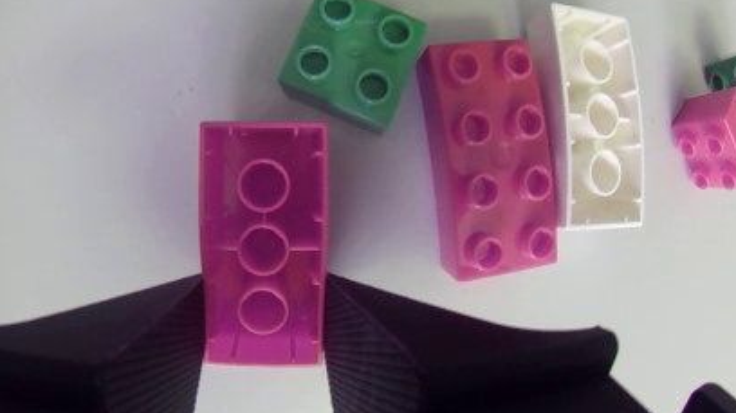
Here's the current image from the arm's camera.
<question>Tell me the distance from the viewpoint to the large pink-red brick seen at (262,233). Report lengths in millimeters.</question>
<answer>101 millimeters</answer>
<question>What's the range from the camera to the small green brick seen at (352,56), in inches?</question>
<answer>4 inches</answer>
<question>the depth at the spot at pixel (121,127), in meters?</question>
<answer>0.11 meters</answer>
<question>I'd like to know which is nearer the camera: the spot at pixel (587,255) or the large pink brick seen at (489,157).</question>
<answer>The large pink brick seen at (489,157)</answer>
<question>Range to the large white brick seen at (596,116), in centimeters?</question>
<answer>11 centimeters</answer>
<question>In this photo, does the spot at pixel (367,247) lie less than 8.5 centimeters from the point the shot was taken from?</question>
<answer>No</answer>
